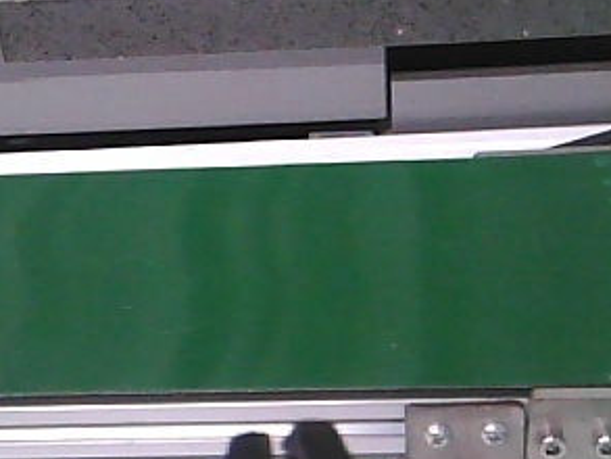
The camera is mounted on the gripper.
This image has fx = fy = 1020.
**What's the 3D distance the spot at pixel (324, 180) to the spot at pixel (132, 447)?**
14.9 centimetres

**What's the 3D distance the spot at pixel (124, 453) to the spot at pixel (194, 163)?**
30.9 centimetres

**What's the 3D distance the spot at pixel (491, 389) to the spot at pixel (144, 165)?**
34.6 centimetres

**Find the distance between the spot at pixel (194, 163) and the camera.**
59.4 centimetres

**Work out whether the spot at pixel (124, 453) or the spot at pixel (144, 165) is the more distant one.**
the spot at pixel (144, 165)

**Is the spot at pixel (491, 389) nearer to the point the photo was taken from than the spot at pixel (151, 159)? Reply YES or NO.**
YES

**How far is the spot at pixel (132, 447) from me, looking through this camera?**
30.2 centimetres

**Report the depth value at the spot at pixel (324, 180).**
41.1 centimetres

